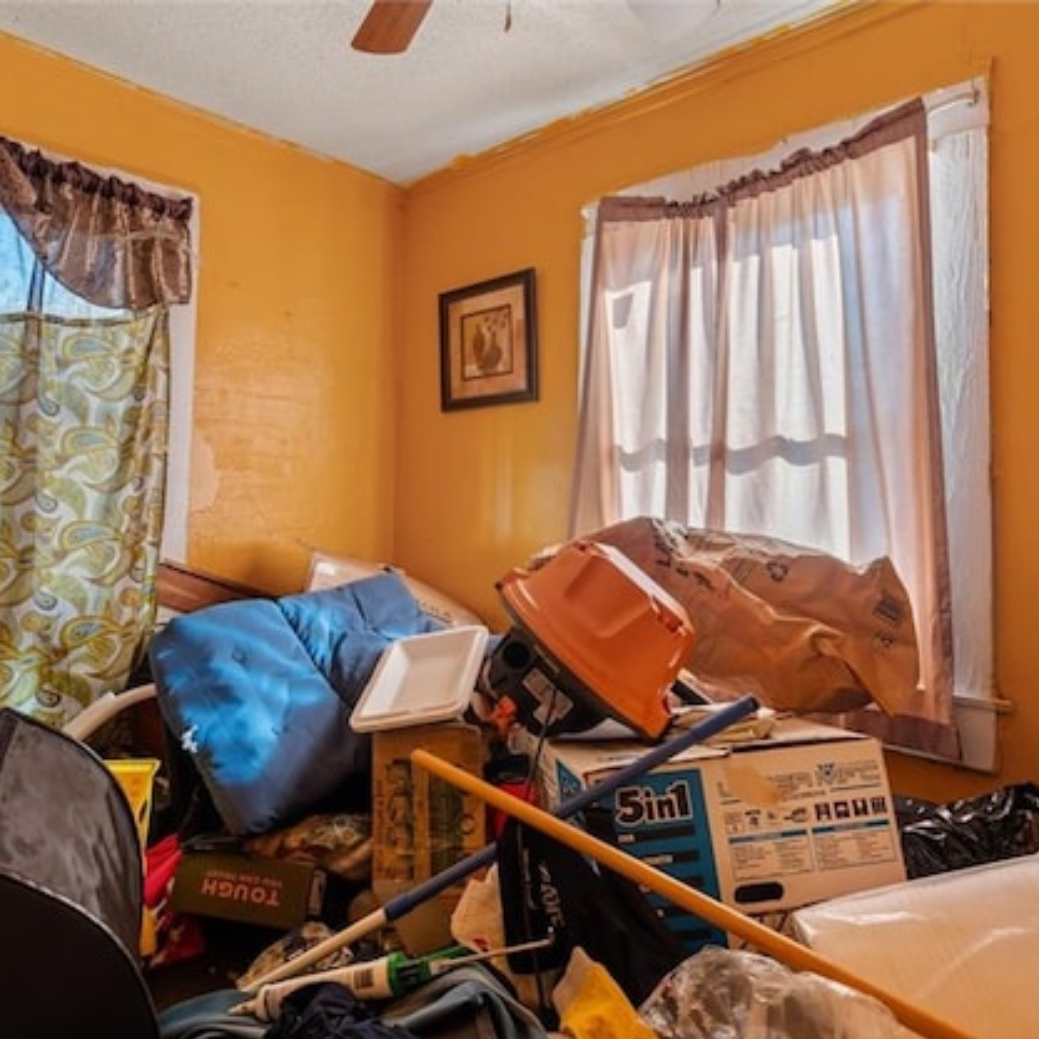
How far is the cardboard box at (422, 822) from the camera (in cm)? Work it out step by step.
Edge pixels: (413, 725), (413, 888)
Physical size ≈ 32.4 cm
Apparent size = 888 - 725 = 163 px
Focal length ≈ 820 px
Distance from the camera = focal length × physical size / apparent size = 820 × 32.4 / 163 = 163.0 cm
